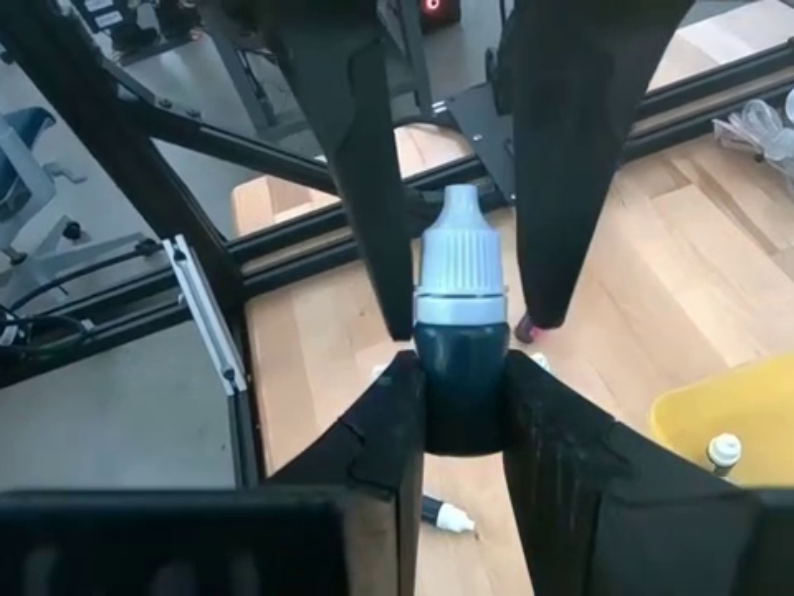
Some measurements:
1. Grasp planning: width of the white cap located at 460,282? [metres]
0.014 m.
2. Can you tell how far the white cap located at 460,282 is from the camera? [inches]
3.7 in.
